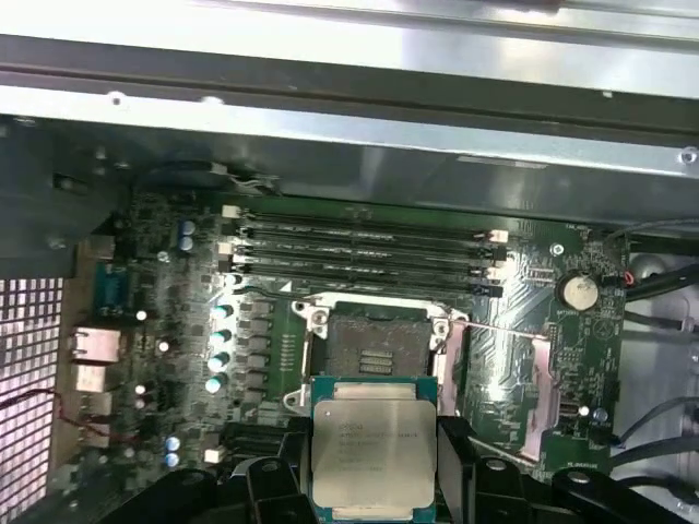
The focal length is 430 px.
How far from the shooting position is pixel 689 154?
104mm

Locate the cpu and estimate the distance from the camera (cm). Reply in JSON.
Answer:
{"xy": [374, 450], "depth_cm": 15.1}

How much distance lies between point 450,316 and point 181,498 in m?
0.185

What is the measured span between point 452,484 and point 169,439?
0.186 metres

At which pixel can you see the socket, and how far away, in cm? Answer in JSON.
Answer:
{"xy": [376, 340], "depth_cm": 25.2}

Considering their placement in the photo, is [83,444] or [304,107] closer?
[304,107]

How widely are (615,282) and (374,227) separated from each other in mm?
142

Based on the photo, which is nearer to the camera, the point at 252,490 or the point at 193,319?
the point at 252,490

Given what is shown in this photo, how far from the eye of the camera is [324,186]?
0.229 meters

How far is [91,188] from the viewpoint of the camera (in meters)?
0.190

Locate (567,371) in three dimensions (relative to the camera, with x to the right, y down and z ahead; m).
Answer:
(0.131, 0.062, 0.256)

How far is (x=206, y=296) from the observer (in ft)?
0.839

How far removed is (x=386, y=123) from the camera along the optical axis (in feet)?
0.342

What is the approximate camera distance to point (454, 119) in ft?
0.342

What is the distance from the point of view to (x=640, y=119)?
0.103 m

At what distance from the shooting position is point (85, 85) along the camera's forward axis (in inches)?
4.08

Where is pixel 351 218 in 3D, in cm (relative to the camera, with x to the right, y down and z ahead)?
(0.2, -2.9, 25.4)

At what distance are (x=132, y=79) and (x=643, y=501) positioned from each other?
0.154 metres

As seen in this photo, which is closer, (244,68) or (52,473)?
(244,68)
